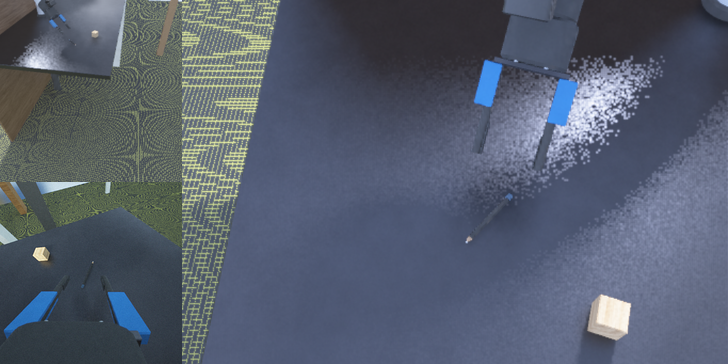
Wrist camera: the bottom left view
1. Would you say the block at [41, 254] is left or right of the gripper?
left
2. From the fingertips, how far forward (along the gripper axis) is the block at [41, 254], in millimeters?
111 mm
